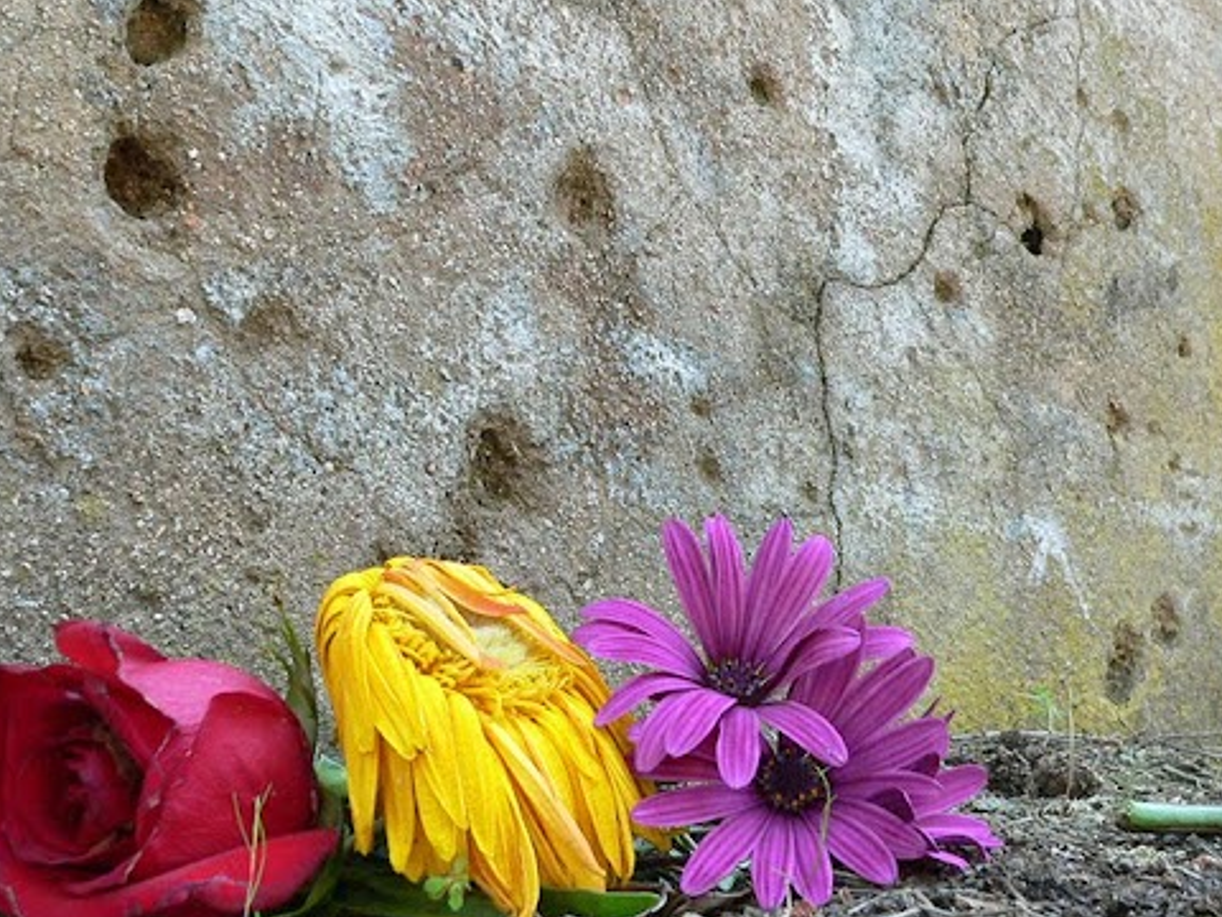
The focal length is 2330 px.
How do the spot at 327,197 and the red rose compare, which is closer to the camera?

The red rose.

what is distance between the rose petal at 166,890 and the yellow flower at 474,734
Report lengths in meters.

0.060 m.

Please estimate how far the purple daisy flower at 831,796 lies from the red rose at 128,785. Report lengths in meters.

0.132 m.

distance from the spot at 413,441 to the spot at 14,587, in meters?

0.108 m.

